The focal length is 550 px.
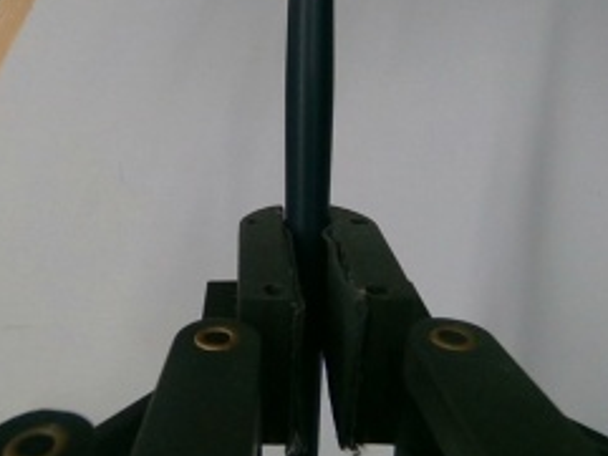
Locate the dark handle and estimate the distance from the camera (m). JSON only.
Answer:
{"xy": [311, 71], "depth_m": 0.079}

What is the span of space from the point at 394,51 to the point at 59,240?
0.20 meters

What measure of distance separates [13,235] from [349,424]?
287mm

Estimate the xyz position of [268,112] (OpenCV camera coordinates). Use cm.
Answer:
(-1.8, -5.8, 27.3)

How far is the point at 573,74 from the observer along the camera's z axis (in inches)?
8.73

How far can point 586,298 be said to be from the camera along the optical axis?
188mm

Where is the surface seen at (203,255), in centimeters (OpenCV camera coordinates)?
(-4.7, 1.3, 25.1)

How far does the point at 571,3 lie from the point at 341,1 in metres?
0.11

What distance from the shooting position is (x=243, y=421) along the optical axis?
5.6 centimetres

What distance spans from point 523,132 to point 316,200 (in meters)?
0.16

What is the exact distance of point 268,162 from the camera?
25.9cm

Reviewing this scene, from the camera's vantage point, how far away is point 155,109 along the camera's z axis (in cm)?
30.5

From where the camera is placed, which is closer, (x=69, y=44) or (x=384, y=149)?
(x=384, y=149)

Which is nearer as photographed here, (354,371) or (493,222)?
(354,371)

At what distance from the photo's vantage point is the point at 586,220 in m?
0.20

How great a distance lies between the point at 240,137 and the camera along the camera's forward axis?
272mm

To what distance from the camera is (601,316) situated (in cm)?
18.4

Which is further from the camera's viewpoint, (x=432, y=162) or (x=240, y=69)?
(x=240, y=69)
